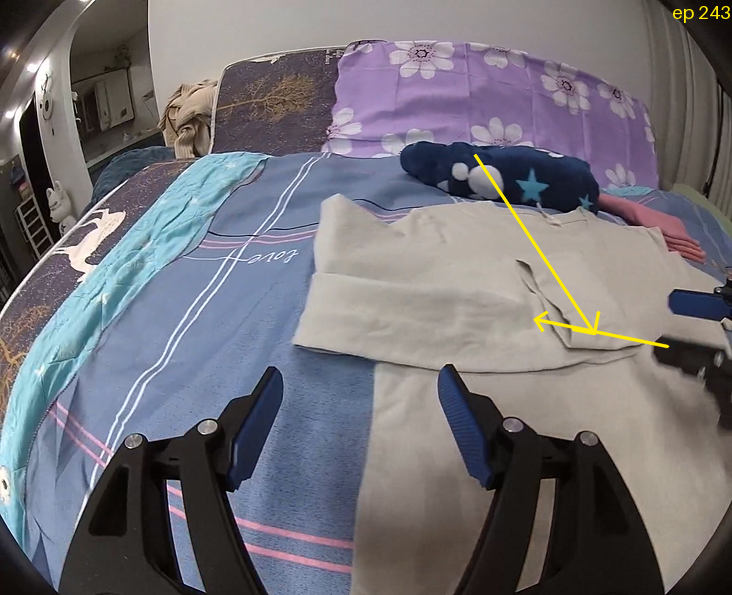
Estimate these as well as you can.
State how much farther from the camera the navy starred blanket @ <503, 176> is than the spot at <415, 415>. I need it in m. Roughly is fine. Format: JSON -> {"estimate_m": 0.23}
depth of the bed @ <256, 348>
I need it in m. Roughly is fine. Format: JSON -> {"estimate_m": 0.20}
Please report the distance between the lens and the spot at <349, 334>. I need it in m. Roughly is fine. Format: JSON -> {"estimate_m": 0.18}
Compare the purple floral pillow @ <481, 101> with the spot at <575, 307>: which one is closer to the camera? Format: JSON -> {"estimate": "spot at <575, 307>"}
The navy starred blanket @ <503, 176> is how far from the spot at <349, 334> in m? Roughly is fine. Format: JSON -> {"estimate_m": 0.37}
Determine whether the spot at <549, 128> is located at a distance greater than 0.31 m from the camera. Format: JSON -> {"estimate": true}
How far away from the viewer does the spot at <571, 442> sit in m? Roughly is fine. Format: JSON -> {"estimate_m": 0.07}
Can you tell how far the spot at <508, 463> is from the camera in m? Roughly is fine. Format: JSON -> {"estimate_m": 0.06}
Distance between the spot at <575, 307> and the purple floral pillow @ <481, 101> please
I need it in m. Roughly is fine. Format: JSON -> {"estimate_m": 0.92}
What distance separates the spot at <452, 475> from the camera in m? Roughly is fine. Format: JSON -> {"estimate_m": 0.11}
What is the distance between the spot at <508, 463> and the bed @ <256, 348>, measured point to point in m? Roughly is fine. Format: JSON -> {"estimate_m": 0.19}
